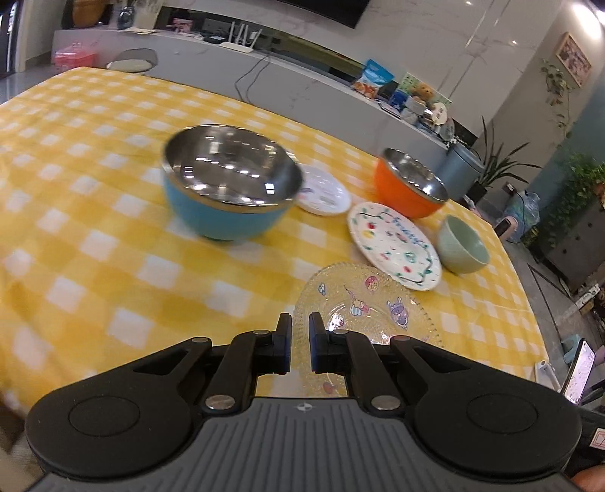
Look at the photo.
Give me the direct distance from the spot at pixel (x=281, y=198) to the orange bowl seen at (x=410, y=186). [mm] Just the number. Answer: 195
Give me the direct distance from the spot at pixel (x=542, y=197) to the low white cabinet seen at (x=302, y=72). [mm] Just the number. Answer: 2313
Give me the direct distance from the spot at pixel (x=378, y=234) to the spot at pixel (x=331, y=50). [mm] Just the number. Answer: 1643
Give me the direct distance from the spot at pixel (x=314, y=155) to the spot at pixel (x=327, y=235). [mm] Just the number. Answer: 184
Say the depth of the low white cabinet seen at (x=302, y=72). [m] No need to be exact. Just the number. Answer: 1.38
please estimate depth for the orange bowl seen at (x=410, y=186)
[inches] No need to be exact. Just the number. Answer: 14
